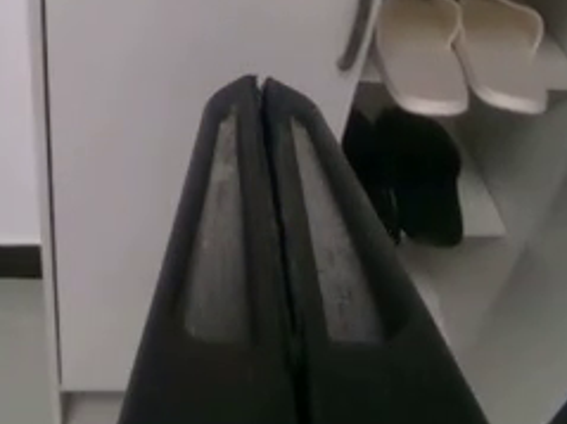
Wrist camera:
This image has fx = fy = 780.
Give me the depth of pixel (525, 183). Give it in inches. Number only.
27.4
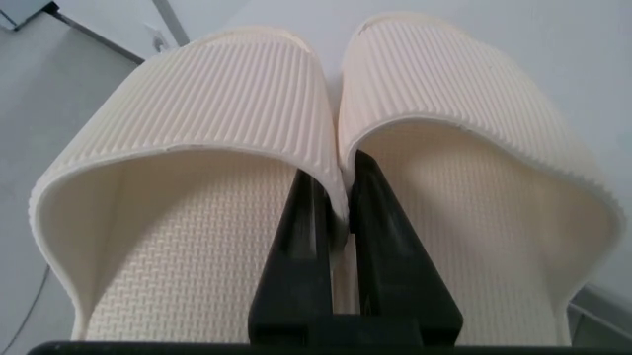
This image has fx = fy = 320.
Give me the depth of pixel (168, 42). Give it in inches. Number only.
19.1
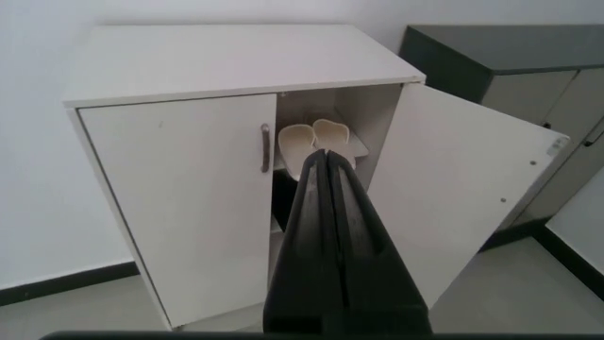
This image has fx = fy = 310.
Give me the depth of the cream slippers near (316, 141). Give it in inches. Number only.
21.1
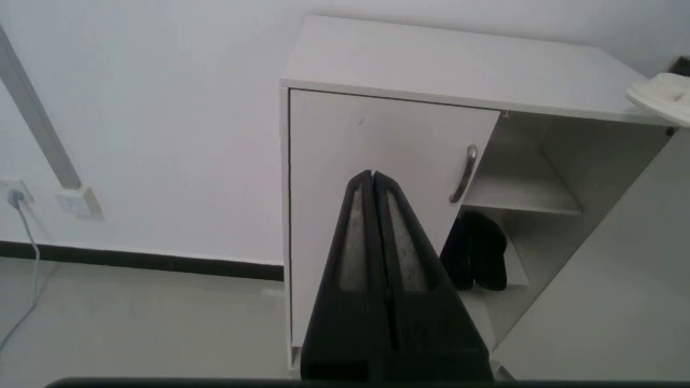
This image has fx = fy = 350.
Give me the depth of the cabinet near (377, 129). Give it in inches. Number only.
13.4
